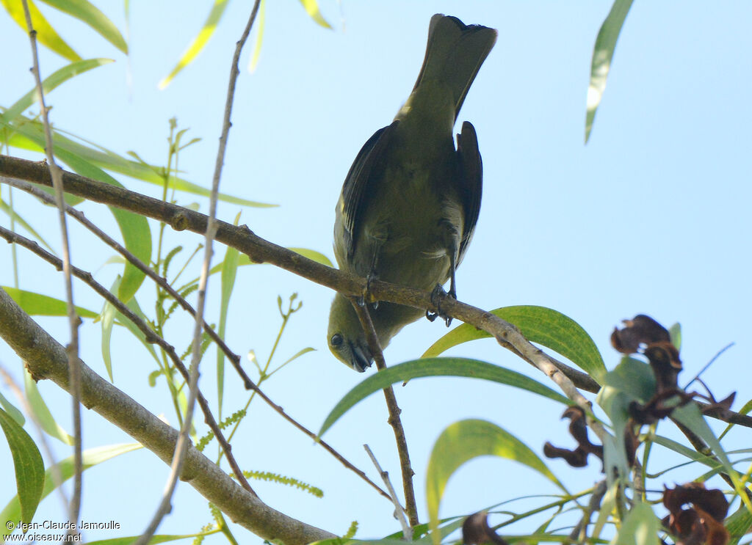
what length is the thin twig at (x=393, y=412)
Maybe 95 millimeters.

